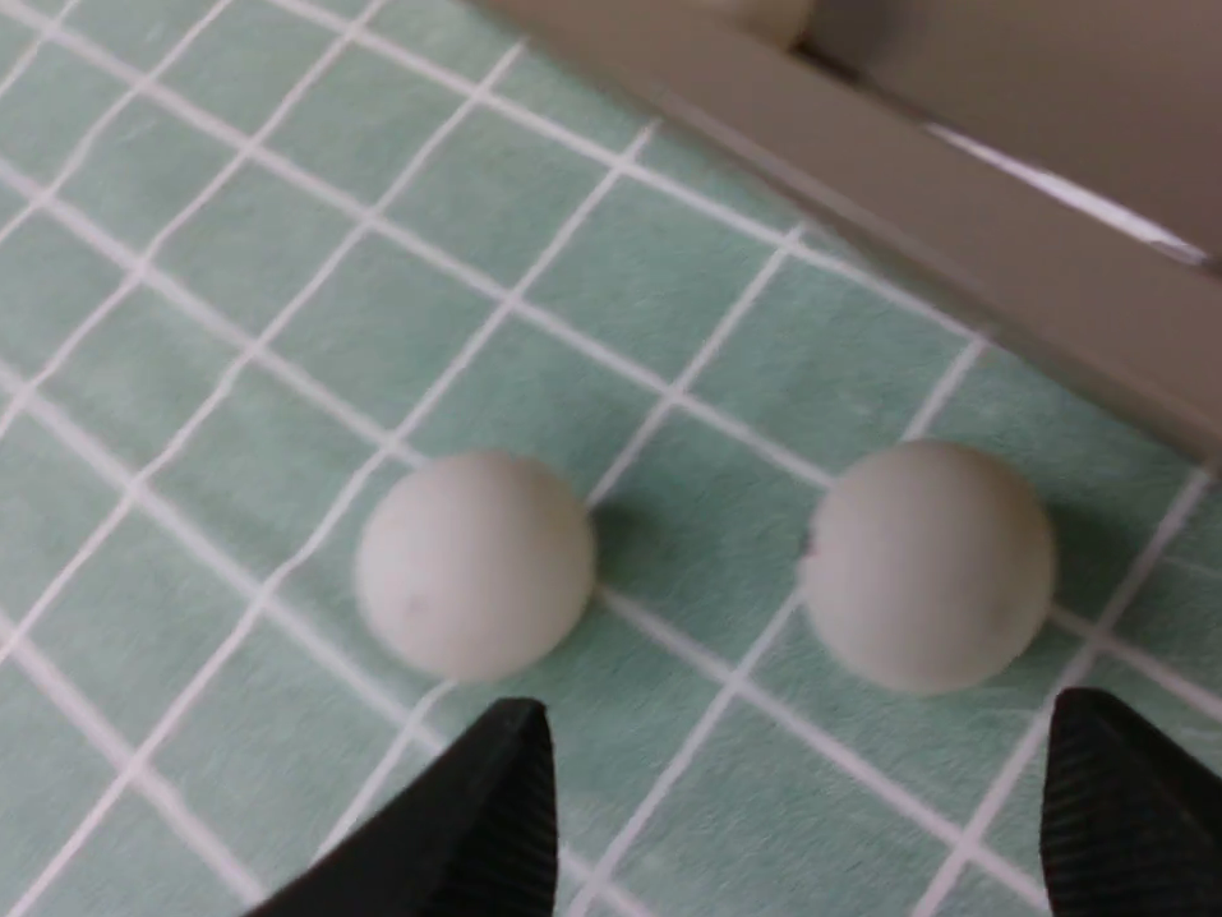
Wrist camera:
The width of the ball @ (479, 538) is 41 millimetres.
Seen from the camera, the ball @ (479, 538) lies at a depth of 198 millimetres.
